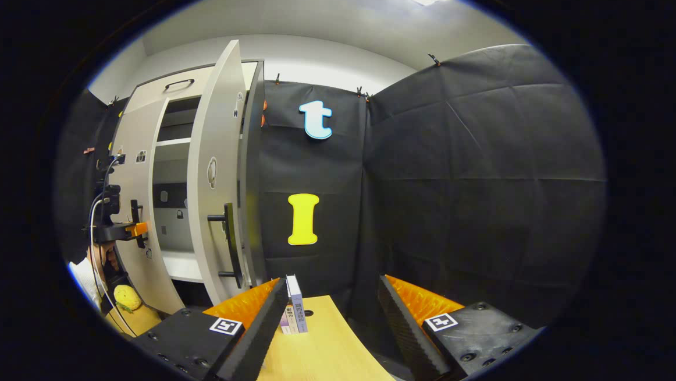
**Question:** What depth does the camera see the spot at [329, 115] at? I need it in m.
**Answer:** 1.028 m

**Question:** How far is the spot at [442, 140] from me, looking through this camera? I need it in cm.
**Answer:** 61.6 cm

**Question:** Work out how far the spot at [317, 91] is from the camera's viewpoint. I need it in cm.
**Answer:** 101.5 cm

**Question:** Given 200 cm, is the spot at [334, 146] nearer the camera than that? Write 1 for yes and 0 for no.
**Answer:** 1

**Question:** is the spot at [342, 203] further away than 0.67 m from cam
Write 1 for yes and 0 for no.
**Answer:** 1

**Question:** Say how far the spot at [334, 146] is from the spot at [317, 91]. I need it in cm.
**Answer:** 43.0 cm

